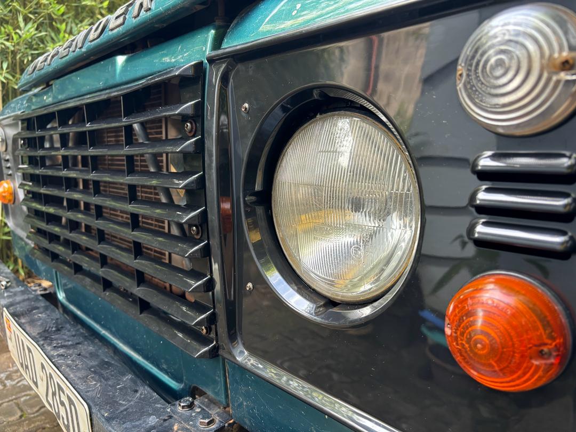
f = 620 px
camera depth of the headlight lens (cm):
55
lens-to-front grille at (125, 200) distance (cm):
80
straight-line distance the spot at pixel (469, 11) to the headlight lens at (346, 207) (cm):
19
farther of the spot at pixel (469, 11) and the spot at pixel (332, 185):
spot at pixel (332, 185)
d(the front grille at (125, 200), the black headlight surround at (263, 208)) (cm):
25
distance between the spot at pixel (520, 293) and the spot at pixel (445, 44) (cm):
19
